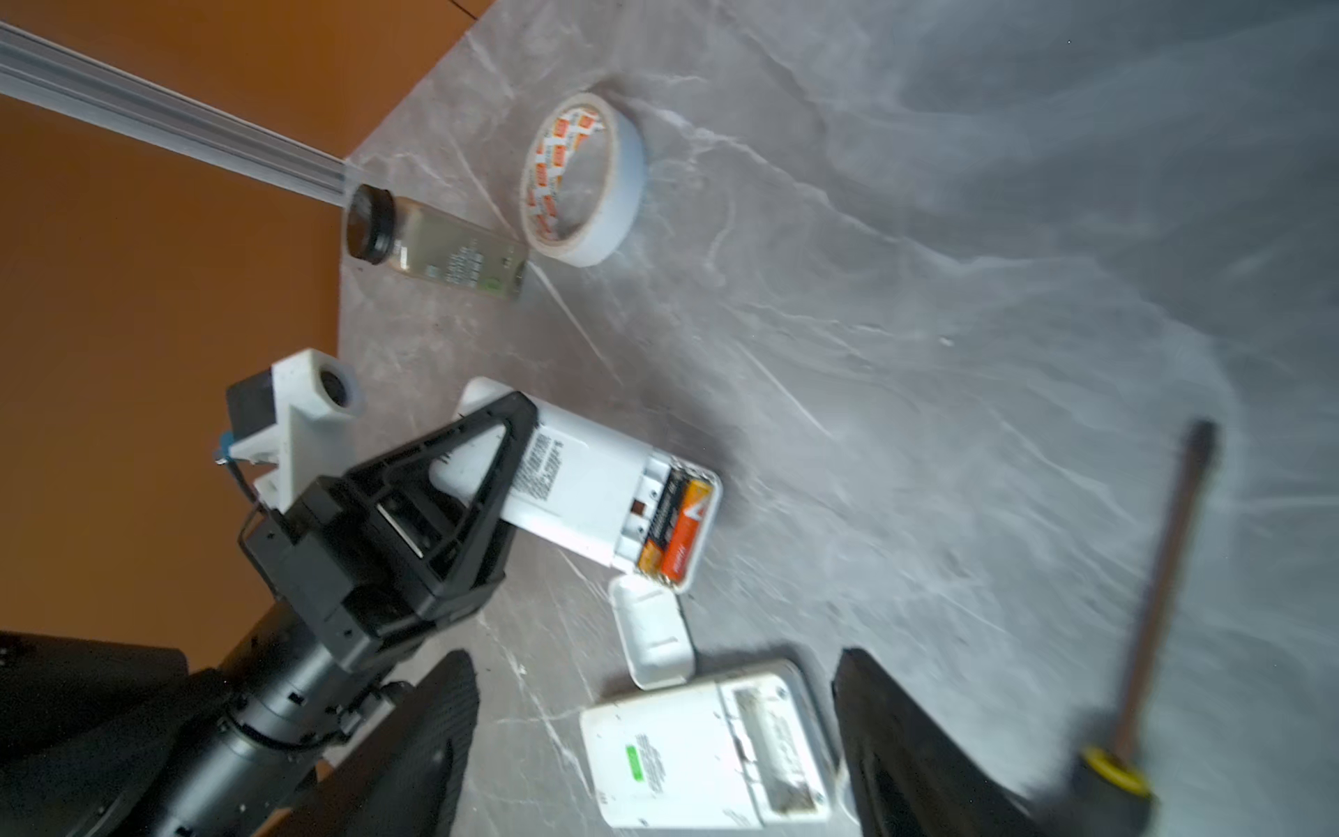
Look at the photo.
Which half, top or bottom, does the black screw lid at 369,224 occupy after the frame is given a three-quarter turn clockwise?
bottom
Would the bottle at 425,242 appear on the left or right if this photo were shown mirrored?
right
